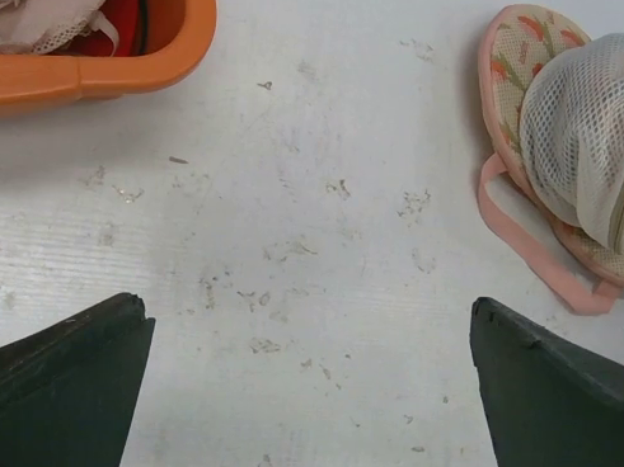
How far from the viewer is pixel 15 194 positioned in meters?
0.33

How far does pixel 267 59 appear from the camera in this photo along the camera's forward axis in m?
0.42

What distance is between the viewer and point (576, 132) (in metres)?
0.40

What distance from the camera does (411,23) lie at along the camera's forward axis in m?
0.49

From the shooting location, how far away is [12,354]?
9.9cm

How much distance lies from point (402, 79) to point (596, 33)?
281 millimetres

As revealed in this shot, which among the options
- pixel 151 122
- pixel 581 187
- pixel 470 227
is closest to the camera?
pixel 151 122

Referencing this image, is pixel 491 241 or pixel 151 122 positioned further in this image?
pixel 491 241

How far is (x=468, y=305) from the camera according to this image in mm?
458

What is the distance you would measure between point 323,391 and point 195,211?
0.16 m

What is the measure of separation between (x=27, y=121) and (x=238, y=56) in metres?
0.15

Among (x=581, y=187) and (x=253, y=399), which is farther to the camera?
(x=581, y=187)

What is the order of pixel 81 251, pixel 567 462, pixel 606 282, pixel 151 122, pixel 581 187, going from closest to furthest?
pixel 567 462
pixel 81 251
pixel 151 122
pixel 581 187
pixel 606 282

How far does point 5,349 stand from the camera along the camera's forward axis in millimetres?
102

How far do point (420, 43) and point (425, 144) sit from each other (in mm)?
93

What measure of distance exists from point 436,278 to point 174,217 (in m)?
0.21

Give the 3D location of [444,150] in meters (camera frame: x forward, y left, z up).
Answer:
(0.477, -0.115, 0.072)

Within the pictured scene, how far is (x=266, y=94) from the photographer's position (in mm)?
416

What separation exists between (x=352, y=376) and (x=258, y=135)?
19.1cm

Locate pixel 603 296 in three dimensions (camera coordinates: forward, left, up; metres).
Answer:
(0.512, -0.277, -0.060)

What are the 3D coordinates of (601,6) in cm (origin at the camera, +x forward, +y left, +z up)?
(60.8, -32.5, 25.4)

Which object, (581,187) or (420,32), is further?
(420,32)

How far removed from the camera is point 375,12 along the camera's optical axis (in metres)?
0.47
